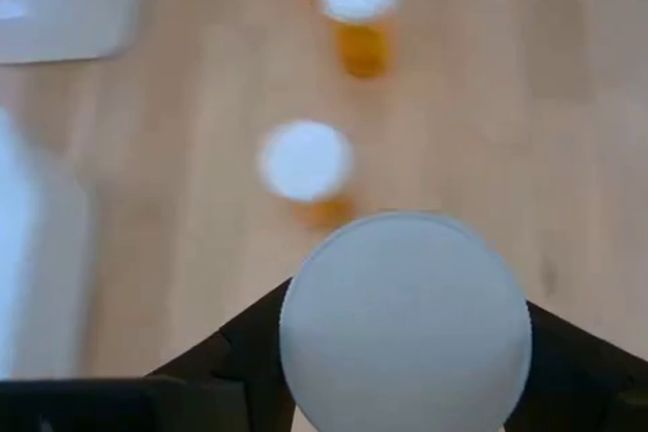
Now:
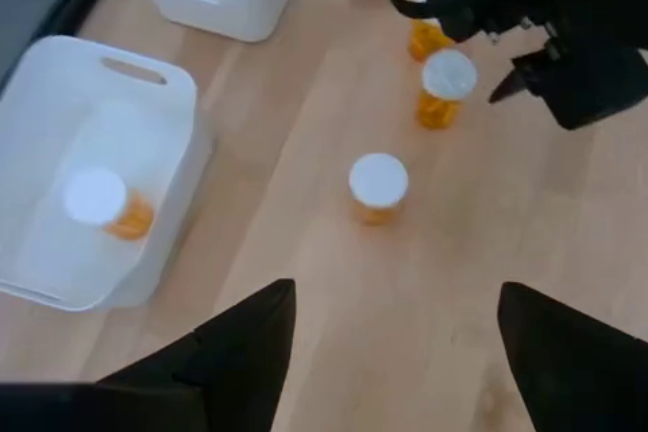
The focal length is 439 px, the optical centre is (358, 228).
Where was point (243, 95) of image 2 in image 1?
[117, 121]
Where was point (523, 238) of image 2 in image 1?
[535, 171]
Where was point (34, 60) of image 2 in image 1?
out of view
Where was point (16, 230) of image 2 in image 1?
out of view
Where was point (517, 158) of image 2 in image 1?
[490, 73]
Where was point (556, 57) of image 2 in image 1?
out of view
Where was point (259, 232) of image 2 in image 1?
[186, 288]
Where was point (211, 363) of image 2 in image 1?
on the gripper
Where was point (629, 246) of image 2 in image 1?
out of view
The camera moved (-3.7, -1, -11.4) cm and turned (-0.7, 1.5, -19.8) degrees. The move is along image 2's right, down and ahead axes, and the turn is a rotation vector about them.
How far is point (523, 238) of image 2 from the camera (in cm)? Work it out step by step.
Match in image 1: (535, 171)
Lens distortion: small
Corrected for the turn = (535, 171) rotated by (0.7, -1.5, 19.8) degrees = (532, 227)
Shift in y = 227 - 238 = -11 px
Pixels from centre = 227 - 228 = -1 px
Depth = (focal length * move down - pixels from centre * move ahead) / shift = (439 * (-1) - (-1) * (-11.4)) / (-11) = (-439 - 11.4) / (-11) = -450.4 / (-11) = 40.9 cm
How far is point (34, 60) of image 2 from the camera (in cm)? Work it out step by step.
Match in image 1: out of view, so can't triangulate
Depth by eye ≈ 33.9 cm
